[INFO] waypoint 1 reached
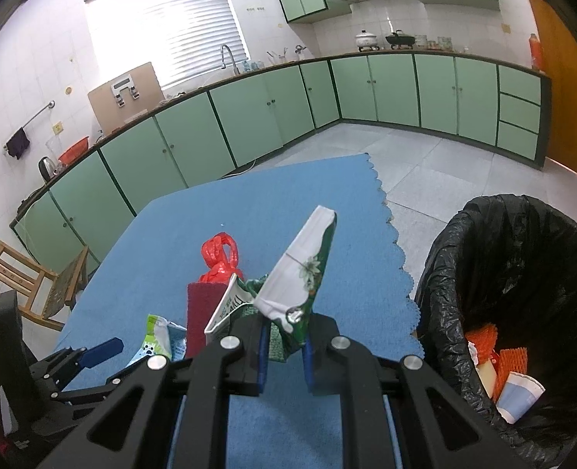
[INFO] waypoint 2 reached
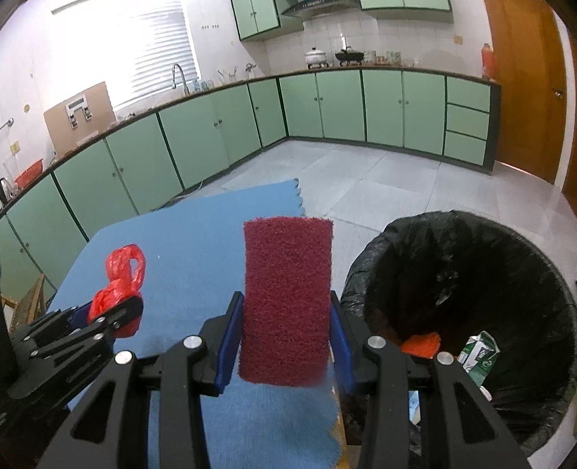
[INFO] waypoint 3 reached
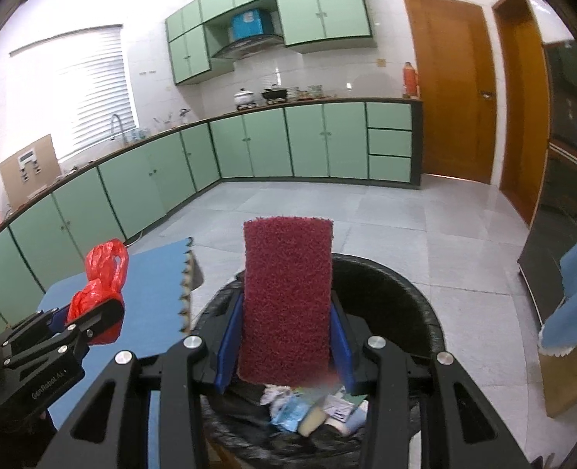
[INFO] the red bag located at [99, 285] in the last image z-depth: 5.4 inches
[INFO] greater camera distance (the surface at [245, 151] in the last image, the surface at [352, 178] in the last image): The surface at [245, 151] in the last image
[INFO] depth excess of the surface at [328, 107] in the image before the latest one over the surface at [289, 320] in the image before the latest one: 72.3 inches
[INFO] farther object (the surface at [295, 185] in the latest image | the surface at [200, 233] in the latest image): The surface at [295, 185] in the latest image
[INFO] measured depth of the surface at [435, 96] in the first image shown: 53.9 inches
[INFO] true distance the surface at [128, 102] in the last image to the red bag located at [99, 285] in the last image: 101.8 inches
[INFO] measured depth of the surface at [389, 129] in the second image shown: 67.3 inches
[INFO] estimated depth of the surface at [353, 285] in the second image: 8.9 inches
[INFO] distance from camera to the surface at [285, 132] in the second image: 93.9 inches
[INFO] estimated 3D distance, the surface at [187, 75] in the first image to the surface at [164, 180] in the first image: 40.5 inches
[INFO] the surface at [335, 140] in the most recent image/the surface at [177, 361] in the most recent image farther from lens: The surface at [335, 140] in the most recent image
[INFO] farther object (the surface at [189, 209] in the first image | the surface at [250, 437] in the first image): The surface at [189, 209] in the first image
